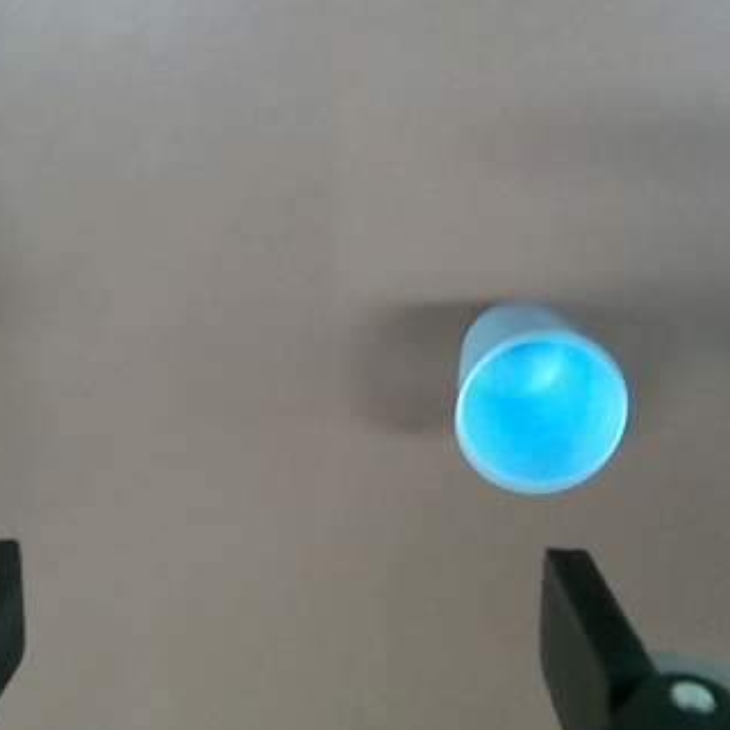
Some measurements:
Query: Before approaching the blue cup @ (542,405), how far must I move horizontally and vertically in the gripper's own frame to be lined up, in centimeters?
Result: 11.7 cm right, then 4.0 cm down.
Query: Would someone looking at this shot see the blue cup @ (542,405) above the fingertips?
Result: Yes.
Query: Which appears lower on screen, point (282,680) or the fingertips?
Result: Point (282,680).
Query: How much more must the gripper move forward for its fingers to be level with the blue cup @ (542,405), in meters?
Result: About 0.297 m.
